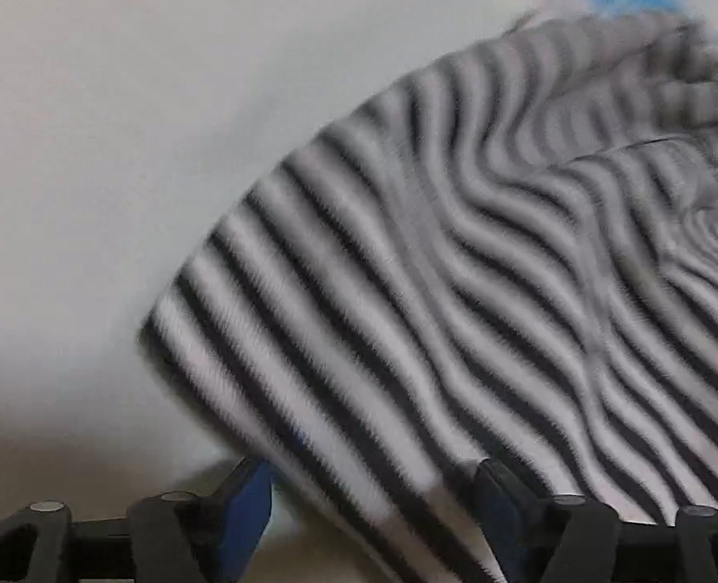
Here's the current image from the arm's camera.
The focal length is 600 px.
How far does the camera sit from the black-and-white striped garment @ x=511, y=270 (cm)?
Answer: 18.9 centimeters
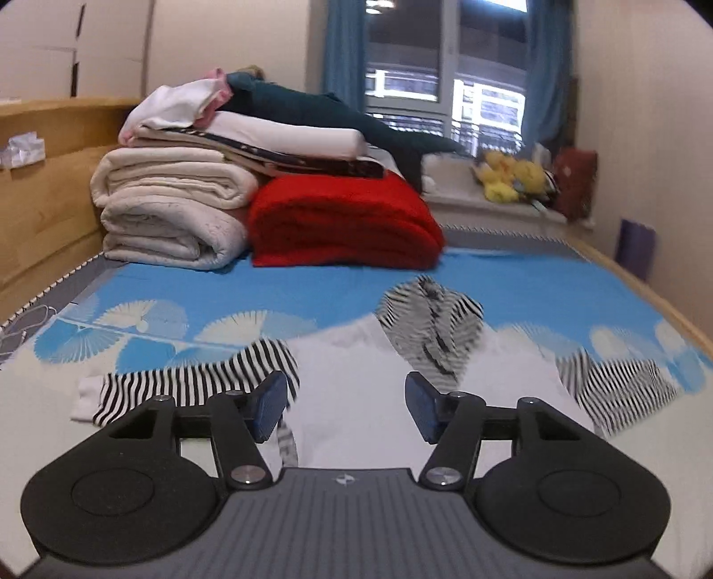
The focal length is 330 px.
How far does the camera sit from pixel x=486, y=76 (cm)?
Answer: 165.0 centimeters
